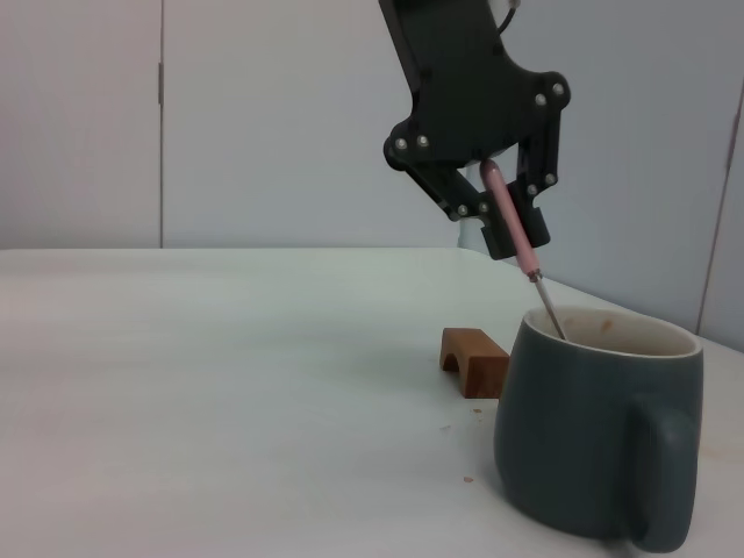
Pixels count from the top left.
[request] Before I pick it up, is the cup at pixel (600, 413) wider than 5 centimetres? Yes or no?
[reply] Yes.
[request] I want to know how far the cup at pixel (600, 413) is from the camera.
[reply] The cup at pixel (600, 413) sits about 29.4 centimetres away.
